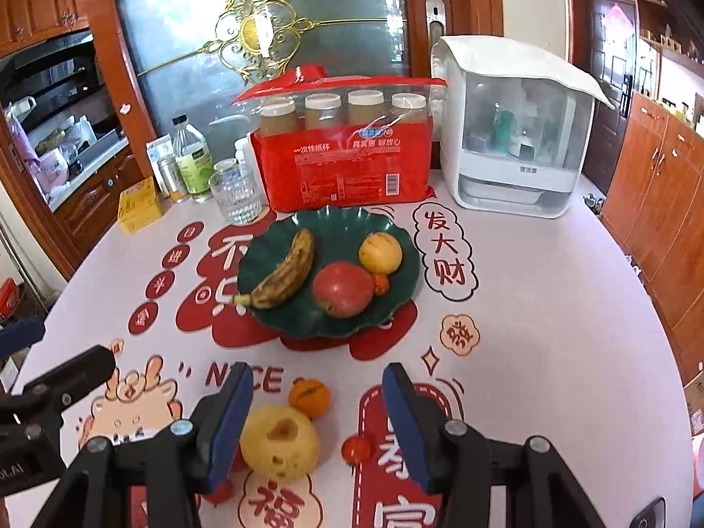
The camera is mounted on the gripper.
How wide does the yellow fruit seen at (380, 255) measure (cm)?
5.3 centimeters
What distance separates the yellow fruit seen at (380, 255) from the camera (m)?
0.350 meters
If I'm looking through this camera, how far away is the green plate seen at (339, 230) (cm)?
44.5 centimeters
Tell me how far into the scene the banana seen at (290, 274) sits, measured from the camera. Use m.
0.359 meters
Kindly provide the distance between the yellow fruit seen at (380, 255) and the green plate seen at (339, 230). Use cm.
11.5 centimeters
